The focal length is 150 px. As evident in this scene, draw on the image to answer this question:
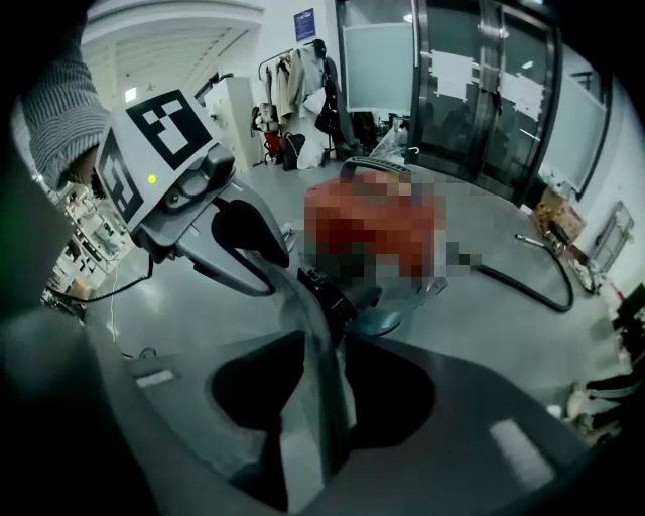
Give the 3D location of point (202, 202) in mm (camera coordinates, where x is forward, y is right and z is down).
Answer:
(112, -109, -49)

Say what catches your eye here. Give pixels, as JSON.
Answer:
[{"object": "black hose", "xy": [526, 289]}, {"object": "black connector", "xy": [333, 293]}]

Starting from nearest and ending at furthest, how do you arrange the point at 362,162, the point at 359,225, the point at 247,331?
the point at 359,225 → the point at 362,162 → the point at 247,331

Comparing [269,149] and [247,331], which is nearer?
[247,331]

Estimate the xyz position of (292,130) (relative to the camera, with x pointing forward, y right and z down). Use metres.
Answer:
(1.591, -0.382, -1.604)

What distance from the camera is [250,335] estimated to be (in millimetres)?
471

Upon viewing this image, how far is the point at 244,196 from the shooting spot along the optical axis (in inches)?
5.87

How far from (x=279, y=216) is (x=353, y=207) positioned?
3.004 feet

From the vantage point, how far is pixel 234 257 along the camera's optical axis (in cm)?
12.7

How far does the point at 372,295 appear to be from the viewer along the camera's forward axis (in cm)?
17.2

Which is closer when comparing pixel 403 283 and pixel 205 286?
pixel 403 283

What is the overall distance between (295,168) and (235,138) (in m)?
1.487

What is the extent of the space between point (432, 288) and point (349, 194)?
0.621 ft

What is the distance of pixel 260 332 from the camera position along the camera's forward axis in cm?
47.8

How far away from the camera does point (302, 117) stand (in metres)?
1.429

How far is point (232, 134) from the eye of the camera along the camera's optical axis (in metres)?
1.965

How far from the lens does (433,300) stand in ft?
1.686

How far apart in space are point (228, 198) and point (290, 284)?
0.363 ft
